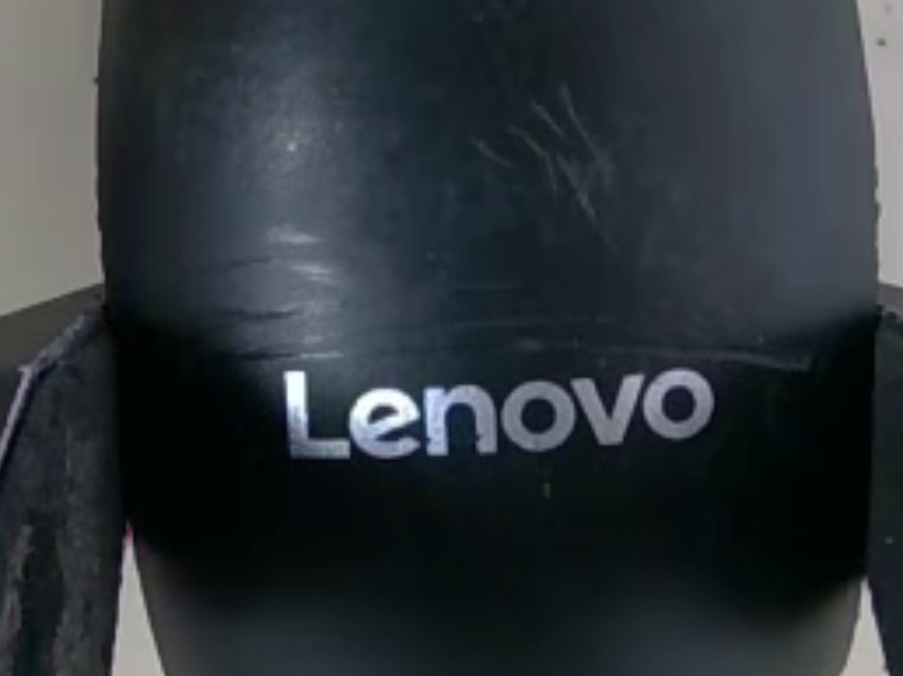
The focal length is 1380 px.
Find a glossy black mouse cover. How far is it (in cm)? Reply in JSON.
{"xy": [488, 113], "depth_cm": 8.5}
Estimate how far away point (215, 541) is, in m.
0.088
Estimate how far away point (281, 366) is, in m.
0.084
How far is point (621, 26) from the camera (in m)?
0.086
